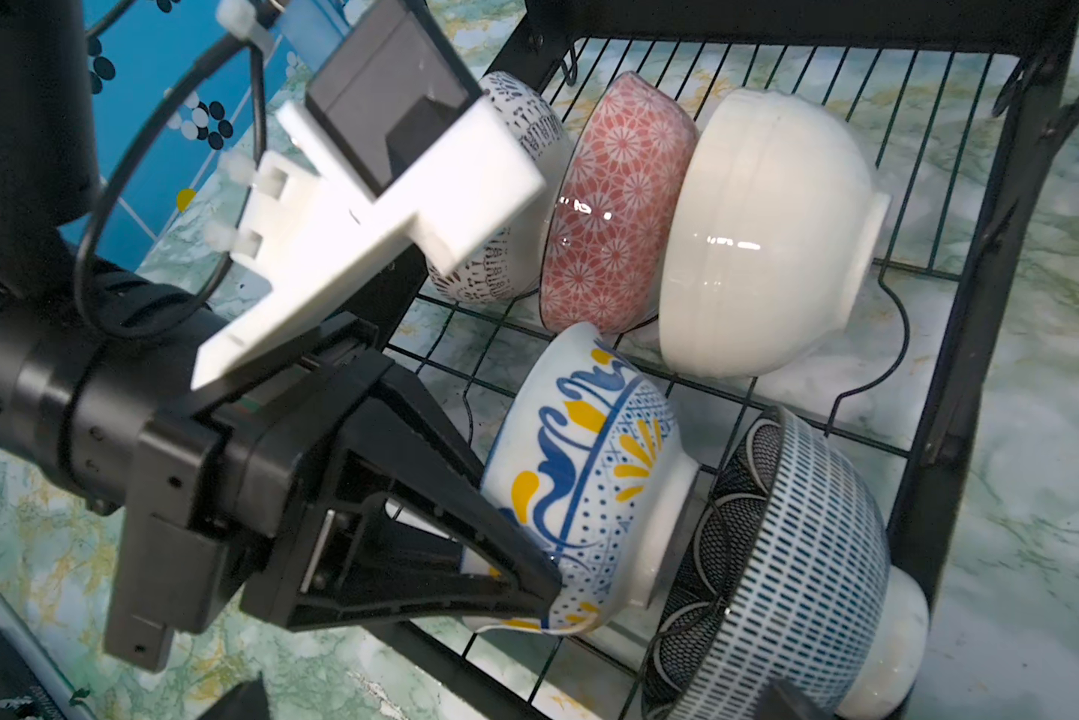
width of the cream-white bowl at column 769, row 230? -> 7.5 centimeters.
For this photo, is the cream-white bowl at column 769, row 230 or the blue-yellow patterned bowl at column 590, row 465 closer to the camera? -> The blue-yellow patterned bowl.
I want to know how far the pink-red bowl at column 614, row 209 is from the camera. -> 20.6 centimeters.
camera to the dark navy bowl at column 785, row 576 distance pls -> 13.5 centimeters.
